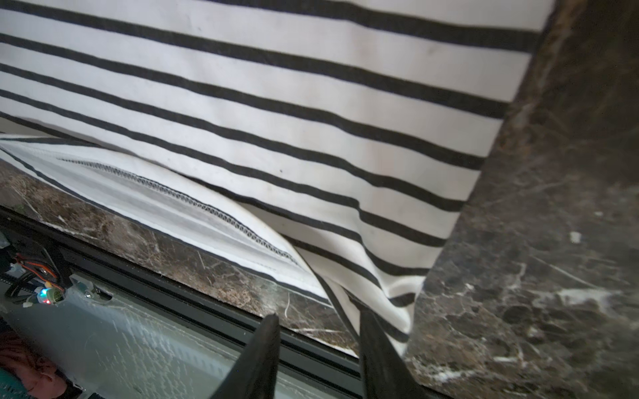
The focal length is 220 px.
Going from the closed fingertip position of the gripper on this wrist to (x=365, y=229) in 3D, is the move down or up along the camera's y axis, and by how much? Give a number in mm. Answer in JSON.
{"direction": "up", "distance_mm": 35}

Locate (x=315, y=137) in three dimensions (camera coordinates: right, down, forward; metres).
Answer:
(-0.001, -0.027, 0.109)

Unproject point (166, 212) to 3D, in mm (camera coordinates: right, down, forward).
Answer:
(-107, 9, 158)

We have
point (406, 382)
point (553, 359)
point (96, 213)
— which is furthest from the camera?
point (96, 213)

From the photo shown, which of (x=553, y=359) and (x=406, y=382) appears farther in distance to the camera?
(x=553, y=359)

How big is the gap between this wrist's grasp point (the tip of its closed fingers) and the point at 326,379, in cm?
13.7

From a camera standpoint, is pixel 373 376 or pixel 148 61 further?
pixel 148 61

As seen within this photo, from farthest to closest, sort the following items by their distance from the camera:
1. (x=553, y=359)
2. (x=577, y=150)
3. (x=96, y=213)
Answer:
(x=96, y=213), (x=553, y=359), (x=577, y=150)

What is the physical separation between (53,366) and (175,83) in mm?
822

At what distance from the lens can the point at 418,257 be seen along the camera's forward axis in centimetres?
11.7

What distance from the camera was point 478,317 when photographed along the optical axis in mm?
123

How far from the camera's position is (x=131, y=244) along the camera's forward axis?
0.21 meters

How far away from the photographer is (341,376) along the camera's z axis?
18.6 cm

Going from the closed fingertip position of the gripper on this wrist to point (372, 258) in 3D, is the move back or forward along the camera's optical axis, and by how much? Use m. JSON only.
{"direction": "forward", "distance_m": 0.028}

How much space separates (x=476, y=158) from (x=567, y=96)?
1.21 inches

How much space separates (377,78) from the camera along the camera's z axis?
0.299 feet

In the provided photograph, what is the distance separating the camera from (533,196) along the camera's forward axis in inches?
3.58

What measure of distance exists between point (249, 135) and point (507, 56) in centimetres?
11.1

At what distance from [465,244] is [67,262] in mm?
406

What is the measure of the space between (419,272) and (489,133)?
0.229 feet

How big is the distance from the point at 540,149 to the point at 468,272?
61 millimetres

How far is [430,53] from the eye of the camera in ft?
0.27

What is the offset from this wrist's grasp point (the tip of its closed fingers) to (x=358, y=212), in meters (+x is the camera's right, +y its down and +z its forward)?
(0.020, -0.044, 0.023)

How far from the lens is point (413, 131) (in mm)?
95

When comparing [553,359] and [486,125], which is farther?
[553,359]

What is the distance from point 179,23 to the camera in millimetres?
107

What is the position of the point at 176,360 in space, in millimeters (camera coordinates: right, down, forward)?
(-177, 188, 277)
